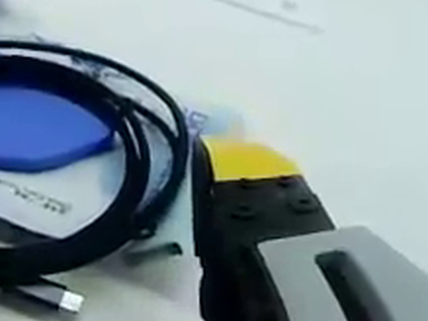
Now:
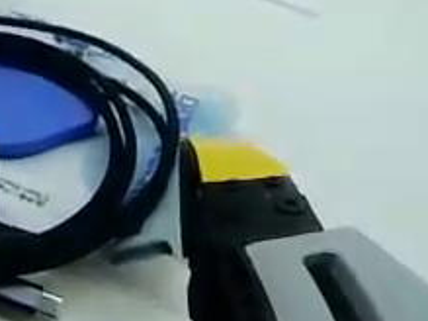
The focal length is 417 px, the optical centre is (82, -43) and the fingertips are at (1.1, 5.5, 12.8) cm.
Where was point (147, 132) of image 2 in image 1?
[160, 146]
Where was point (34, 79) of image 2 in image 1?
[54, 99]
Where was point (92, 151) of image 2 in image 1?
[110, 164]
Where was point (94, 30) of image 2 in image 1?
[110, 53]
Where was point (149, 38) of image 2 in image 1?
[163, 61]
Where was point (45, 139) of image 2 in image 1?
[66, 154]
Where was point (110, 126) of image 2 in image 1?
[125, 141]
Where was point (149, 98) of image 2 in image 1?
[161, 115]
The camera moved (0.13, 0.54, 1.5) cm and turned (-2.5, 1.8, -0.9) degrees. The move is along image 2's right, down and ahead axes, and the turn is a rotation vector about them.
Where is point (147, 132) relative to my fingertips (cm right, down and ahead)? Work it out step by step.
Same point in image 1: (160, 146)
Lens distortion: too large to triangulate
Estimated depth ~ 16.2 cm
Right of the camera ~ 2.7 cm
Down from the camera ~ 7.3 cm
Offset = (right, down, depth) - fingertips = (2.7, 7.3, 16.2) - (1.1, 5.5, 12.8) = (1.6, 1.8, 3.4) cm
Between the fingers? no
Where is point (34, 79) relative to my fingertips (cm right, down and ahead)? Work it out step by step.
Same point in image 1: (54, 99)
Lens distortion: small
Without the rotation = (54, 99) rotated by (2.5, -1.8, 0.9) degrees = (39, 79)
Shift in x = 39 - 34 = 5 px, too small to triangulate
Estimated depth ~ 18.8 cm
Right of the camera ~ -2.3 cm
Down from the camera ~ 5.7 cm
Offset = (right, down, depth) - fingertips = (-2.3, 5.7, 18.8) - (1.1, 5.5, 12.8) = (-3.4, 0.2, 6.0) cm
Between the fingers? no
